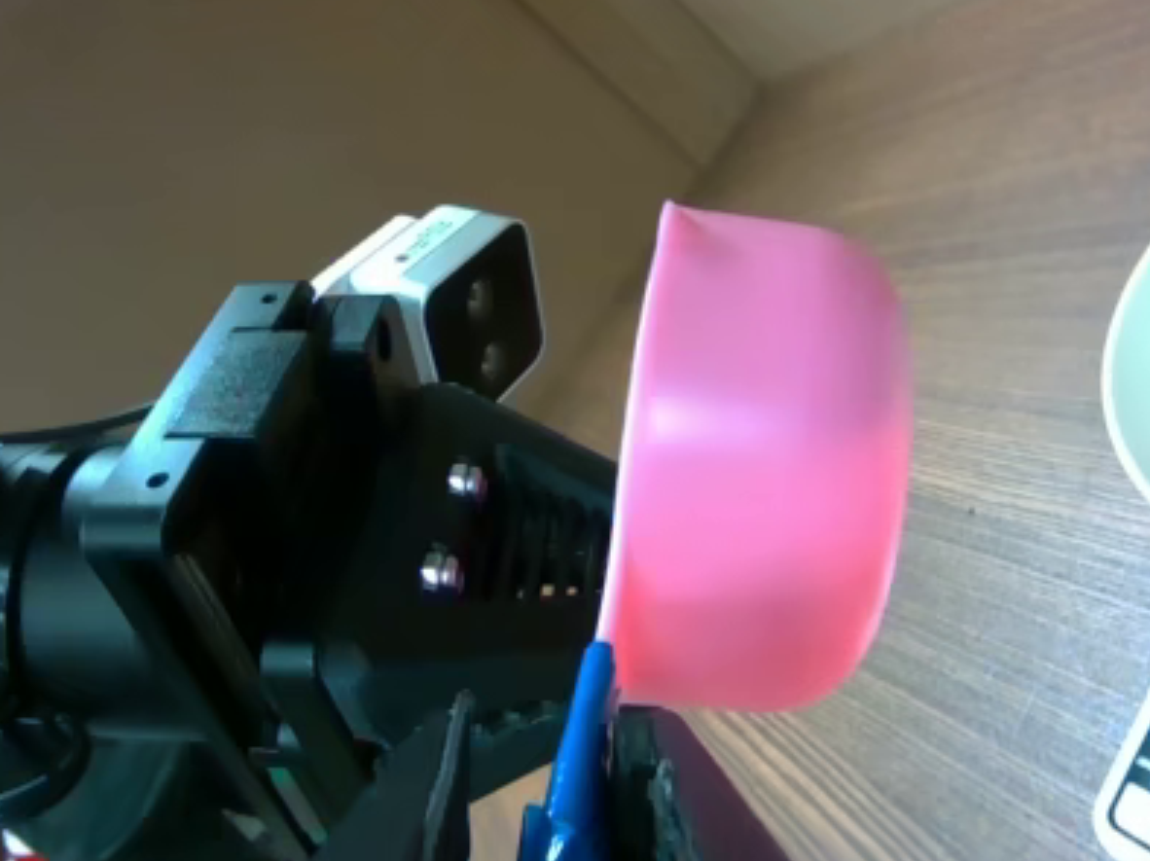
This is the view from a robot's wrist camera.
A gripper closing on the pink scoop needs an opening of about 0.034 m.
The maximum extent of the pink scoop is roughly 0.065 m.
